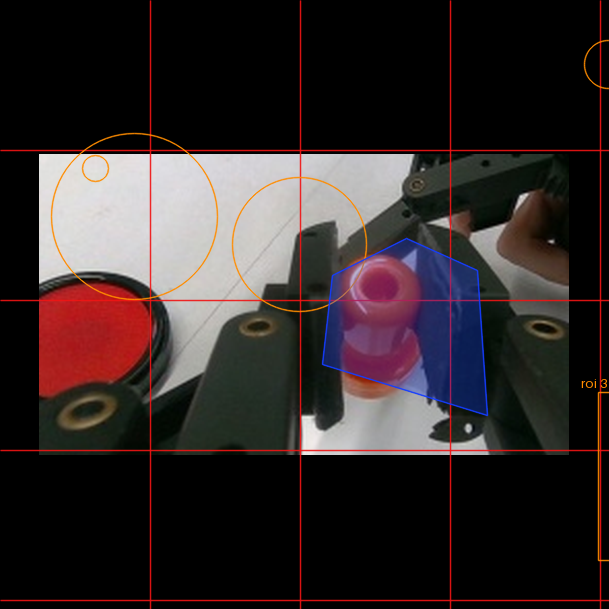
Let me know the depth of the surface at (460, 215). 17.3 cm
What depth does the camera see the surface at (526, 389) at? 6.6 cm
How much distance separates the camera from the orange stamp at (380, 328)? 10.1 cm
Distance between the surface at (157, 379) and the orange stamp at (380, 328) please 12.2 cm
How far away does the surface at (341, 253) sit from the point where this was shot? 14.9 cm
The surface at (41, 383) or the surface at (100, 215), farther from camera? The surface at (100, 215)
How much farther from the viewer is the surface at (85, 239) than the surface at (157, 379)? 4.6 cm
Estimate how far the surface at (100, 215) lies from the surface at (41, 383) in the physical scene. 10.7 cm
